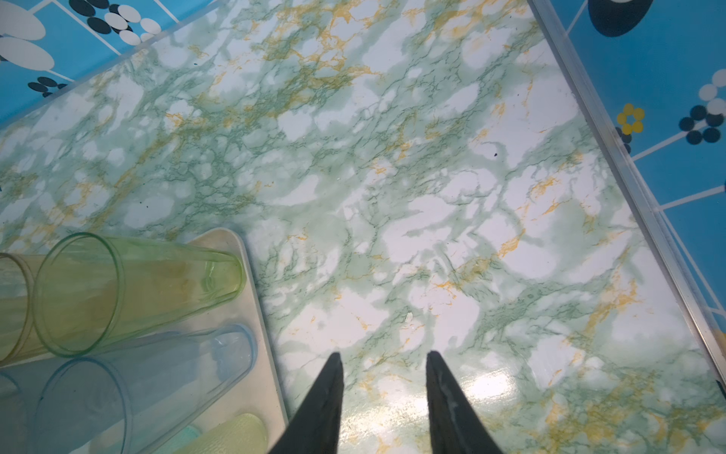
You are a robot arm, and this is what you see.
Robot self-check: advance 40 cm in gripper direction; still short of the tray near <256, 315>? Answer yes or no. No.
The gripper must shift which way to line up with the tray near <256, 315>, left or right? left
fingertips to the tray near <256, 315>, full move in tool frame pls Left: 14.3 cm, down: 13.6 cm and forward: 15.7 cm.
